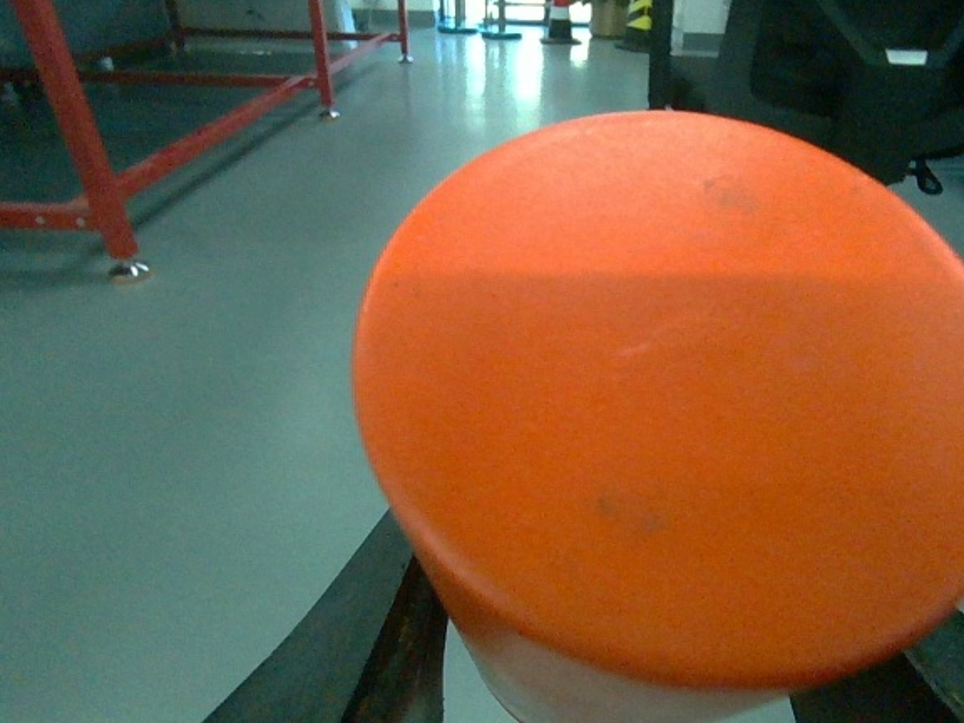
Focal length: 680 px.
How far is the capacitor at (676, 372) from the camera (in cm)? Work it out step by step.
Physical size ≈ 6.1 cm
Opposite edges: (565, 122), (815, 685)
Size in pixels = √((815 - 565)² + (685 - 122)²) = 616 px
Depth = focal length · physical size / size in pixels = 680 · 6.1 / 616 = 6.7 cm
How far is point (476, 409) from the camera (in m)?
0.066
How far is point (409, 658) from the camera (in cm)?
7.2
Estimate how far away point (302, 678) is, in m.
0.063
